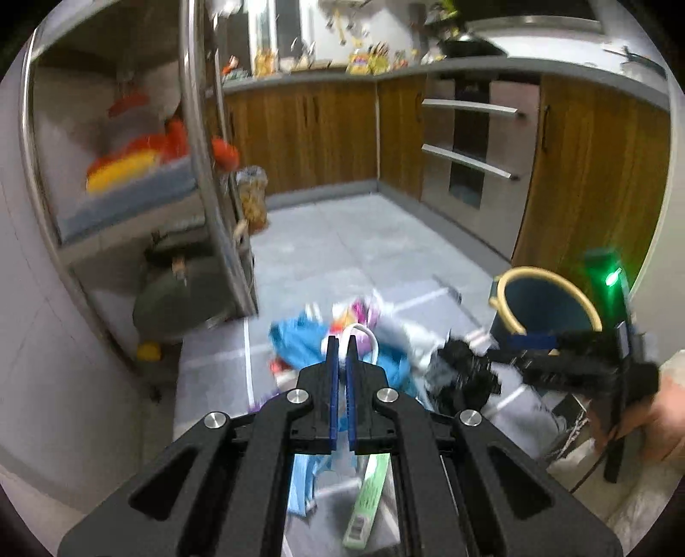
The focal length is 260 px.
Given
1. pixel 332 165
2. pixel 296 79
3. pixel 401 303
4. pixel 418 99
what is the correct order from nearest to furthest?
1. pixel 401 303
2. pixel 418 99
3. pixel 296 79
4. pixel 332 165

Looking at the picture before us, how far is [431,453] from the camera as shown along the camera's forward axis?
0.052m

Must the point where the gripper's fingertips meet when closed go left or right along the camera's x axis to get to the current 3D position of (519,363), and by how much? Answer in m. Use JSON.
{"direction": "right", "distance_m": 0.156}

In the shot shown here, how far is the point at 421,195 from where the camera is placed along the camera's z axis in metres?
1.231

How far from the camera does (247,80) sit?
1019 mm

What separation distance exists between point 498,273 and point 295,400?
39.39 inches

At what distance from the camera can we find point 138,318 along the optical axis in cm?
47.4

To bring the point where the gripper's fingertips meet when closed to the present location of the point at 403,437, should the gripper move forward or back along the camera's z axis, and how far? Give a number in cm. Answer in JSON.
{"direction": "back", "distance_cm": 7.1}

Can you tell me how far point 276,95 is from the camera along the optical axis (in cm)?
113.4

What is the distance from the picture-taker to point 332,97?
1234mm

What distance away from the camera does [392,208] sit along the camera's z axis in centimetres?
147.1

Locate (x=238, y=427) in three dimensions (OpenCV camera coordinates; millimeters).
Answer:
(-32, 46, 69)

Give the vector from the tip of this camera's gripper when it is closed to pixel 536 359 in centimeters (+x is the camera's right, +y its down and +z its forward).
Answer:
(15.4, 2.6, 2.6)

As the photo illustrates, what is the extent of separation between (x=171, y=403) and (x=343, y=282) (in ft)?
2.255

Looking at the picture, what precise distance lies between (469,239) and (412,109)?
0.680 m

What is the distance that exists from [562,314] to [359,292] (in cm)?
62.8

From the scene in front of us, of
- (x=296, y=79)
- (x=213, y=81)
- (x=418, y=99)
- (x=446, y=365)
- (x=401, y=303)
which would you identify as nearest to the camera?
(x=446, y=365)

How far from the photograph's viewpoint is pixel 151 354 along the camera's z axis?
0.409 meters

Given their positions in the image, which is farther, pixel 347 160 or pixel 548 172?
pixel 347 160

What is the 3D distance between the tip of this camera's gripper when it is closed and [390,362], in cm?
20.0

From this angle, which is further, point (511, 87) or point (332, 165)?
point (332, 165)

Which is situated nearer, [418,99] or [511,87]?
[511,87]

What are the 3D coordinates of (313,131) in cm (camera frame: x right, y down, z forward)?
(-14.9, -85.3, 132.3)

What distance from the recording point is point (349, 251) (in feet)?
3.611

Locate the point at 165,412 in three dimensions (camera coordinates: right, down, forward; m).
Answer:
(-0.457, 0.344, 0.514)

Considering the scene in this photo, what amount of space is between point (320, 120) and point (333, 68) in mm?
334

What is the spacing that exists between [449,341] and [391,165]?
1354 millimetres
